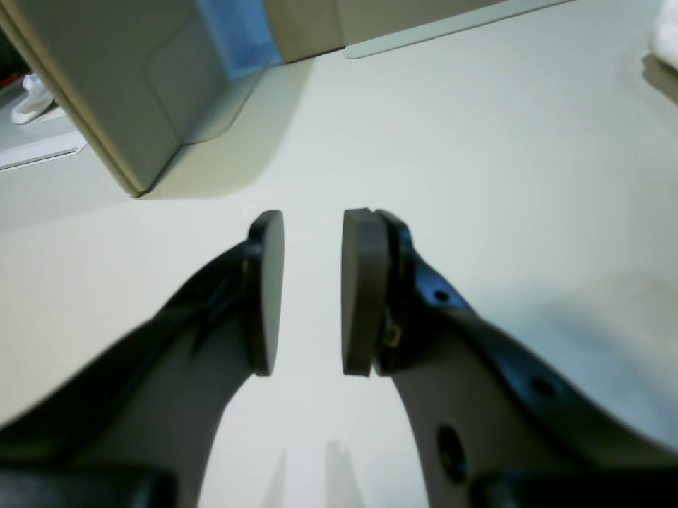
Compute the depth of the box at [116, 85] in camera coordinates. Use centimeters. roughly 39.4 centimeters
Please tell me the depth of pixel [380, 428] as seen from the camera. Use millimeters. roughly 195 millimeters
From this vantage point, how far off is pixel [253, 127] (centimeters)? roughly 47.0 centimeters
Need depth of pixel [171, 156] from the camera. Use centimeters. roughly 46.7 centimeters
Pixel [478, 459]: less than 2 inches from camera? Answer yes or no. no
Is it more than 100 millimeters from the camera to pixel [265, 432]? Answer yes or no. yes
